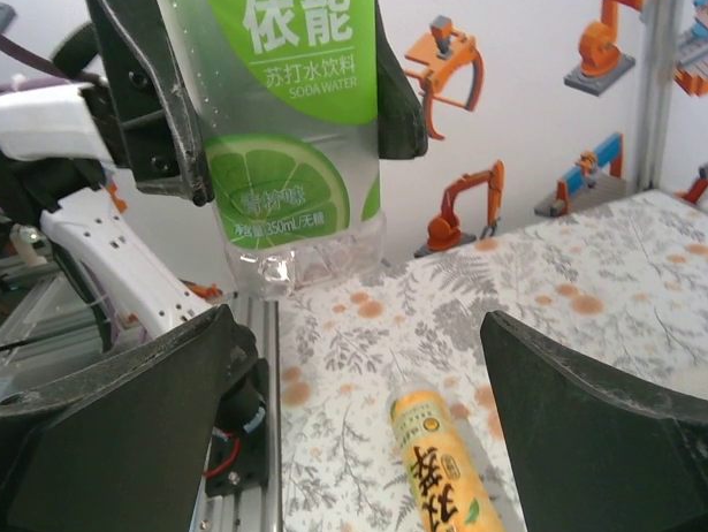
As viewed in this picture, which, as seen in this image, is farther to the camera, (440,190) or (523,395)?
(440,190)

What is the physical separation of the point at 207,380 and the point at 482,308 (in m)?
0.57

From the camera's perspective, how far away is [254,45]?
0.10 metres

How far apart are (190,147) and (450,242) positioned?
0.80m

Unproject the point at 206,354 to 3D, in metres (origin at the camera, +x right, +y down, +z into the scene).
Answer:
(-0.040, 0.024, 0.125)

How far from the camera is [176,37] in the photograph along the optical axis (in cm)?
10.5

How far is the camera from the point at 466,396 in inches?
20.83

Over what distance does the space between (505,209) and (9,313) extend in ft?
3.60

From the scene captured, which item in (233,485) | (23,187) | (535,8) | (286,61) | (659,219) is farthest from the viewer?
(659,219)

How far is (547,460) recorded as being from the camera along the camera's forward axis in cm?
9.7

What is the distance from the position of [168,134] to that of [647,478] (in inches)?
6.59

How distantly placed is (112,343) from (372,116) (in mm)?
806

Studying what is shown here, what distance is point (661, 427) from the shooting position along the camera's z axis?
6.0 cm

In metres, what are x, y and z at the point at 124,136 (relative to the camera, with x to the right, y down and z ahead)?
(-0.081, -0.046, 0.161)

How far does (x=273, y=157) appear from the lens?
0.12m

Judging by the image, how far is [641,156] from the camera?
827mm

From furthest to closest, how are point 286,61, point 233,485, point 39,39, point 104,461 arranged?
1. point 39,39
2. point 233,485
3. point 286,61
4. point 104,461

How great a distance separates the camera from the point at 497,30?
68.7cm

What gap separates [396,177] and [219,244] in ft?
1.08

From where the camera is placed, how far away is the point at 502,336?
0.420ft

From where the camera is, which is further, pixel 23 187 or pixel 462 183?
pixel 462 183

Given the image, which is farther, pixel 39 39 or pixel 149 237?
pixel 149 237

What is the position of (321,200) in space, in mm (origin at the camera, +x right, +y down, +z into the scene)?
(-9, -19, 131)
